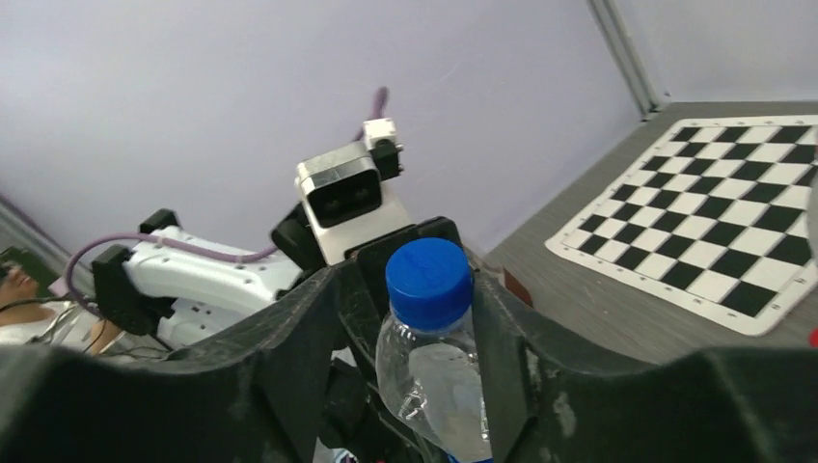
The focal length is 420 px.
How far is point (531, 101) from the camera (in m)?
0.80
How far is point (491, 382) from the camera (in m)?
0.11
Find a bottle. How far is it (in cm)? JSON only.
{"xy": [427, 368], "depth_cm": 15.9}
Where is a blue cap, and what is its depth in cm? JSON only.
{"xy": [430, 289], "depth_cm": 13.5}
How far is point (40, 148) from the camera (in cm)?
65.2
